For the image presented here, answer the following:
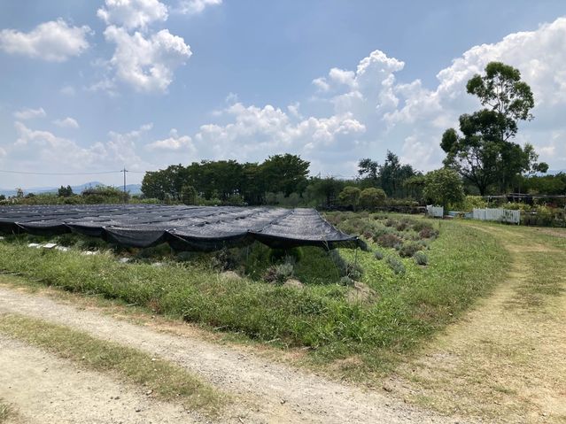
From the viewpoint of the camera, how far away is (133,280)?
7.07 metres

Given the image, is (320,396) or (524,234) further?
(524,234)

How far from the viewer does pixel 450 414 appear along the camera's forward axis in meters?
3.32

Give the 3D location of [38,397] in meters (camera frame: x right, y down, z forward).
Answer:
(-2.37, 1.80, 3.43)

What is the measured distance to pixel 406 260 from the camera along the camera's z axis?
12.0 meters

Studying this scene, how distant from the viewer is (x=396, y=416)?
327cm

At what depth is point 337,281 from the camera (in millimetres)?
8248

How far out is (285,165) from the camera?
55.0 meters

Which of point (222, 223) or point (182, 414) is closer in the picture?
point (182, 414)

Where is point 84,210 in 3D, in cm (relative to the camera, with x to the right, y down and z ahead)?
(-1175, -10, 2094)

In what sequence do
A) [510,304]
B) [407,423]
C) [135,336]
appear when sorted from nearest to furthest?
[407,423], [135,336], [510,304]

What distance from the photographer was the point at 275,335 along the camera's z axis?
5074mm

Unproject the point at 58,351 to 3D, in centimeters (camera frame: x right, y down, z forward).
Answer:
(-278, 174, 439)

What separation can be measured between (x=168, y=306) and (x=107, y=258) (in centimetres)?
376

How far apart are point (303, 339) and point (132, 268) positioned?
15.7ft

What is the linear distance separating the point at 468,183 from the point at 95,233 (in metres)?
56.1

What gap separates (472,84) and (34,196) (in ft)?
155

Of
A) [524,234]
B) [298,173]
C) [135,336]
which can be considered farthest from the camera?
[298,173]

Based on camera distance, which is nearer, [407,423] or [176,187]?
[407,423]

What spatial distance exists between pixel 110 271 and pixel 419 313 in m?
6.36

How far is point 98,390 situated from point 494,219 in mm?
28588

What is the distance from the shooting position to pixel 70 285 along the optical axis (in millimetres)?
7165

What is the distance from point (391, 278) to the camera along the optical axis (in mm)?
8989
